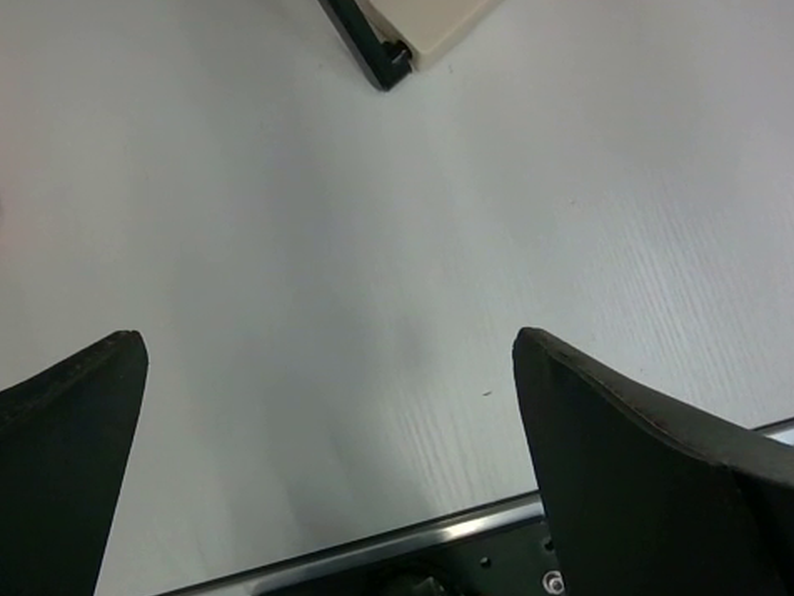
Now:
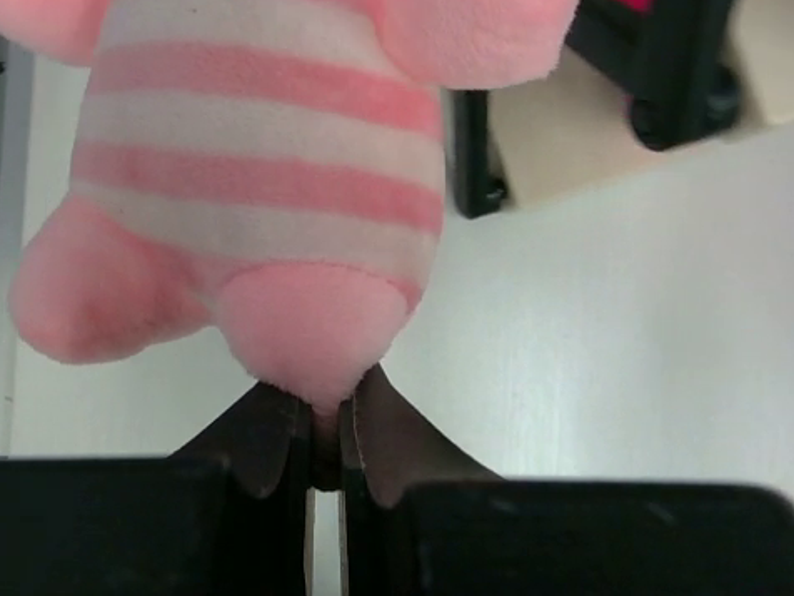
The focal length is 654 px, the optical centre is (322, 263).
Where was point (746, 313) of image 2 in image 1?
[695, 117]
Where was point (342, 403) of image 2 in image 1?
on the gripper
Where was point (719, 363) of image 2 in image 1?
[684, 177]
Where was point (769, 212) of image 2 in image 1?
[684, 8]
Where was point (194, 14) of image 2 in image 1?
out of view
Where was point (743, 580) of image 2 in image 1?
on the gripper
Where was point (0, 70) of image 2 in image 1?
out of view
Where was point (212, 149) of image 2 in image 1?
out of view
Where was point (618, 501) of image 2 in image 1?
on the gripper
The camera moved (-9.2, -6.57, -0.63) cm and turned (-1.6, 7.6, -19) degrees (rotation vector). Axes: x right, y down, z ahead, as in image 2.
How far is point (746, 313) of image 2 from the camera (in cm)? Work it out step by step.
Match in image 1: (695, 117)
Lens distortion: small
With the camera's turn undone = (695, 117) rotated by (1.6, -7.6, 19) degrees = (618, 216)
Disparity in x = 618 - 746 = -128 px
Pixels from centre = 618 - 322 = 296 px
Depth = (focal length · move right - pixels from centre · move ahead) / disparity = (654 · (-9.2) - 296 · (-0.63)) / (-128) = (-6016.8 - (-186.48)) / (-128) = -5830.32 / (-128) = 45.5 cm
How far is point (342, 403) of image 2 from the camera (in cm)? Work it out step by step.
Match in image 1: it moves with the camera, so can't triangulate
Depth ≈ 9.9 cm
